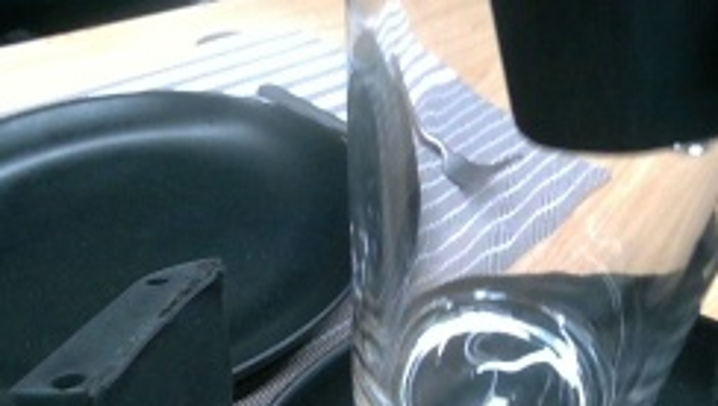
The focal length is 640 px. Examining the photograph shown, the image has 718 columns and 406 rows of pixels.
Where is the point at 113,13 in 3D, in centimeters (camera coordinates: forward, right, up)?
(208.1, -74.8, 57.7)

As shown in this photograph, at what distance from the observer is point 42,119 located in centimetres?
32.9

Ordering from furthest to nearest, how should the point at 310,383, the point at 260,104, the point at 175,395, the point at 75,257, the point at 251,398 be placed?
the point at 260,104 → the point at 75,257 → the point at 251,398 → the point at 310,383 → the point at 175,395

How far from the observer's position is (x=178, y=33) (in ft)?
1.62

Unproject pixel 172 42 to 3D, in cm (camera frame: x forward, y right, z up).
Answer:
(47.9, -13.2, 11.3)

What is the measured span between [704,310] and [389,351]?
216 mm

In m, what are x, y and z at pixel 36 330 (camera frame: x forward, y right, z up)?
(0.240, -0.118, -0.047)

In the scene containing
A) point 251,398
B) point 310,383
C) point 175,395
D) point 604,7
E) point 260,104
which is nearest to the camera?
point 604,7

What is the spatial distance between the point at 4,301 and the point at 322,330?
12.1 cm

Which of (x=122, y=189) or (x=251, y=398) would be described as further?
(x=122, y=189)

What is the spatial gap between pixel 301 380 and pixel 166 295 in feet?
0.35

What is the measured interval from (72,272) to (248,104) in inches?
5.01

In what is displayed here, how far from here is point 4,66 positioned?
0.44 m

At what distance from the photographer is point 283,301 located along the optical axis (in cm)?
24.7

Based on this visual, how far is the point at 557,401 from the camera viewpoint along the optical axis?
0.10m

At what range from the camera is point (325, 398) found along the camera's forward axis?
18.5 centimetres

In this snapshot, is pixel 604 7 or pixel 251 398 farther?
pixel 251 398

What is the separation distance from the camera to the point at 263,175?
0.32 meters

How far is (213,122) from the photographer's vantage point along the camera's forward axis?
0.34 meters

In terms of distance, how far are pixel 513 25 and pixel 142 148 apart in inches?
12.03

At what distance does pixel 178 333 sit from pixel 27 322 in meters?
0.19

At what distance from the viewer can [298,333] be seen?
0.708 ft

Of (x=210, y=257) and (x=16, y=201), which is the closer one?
(x=210, y=257)
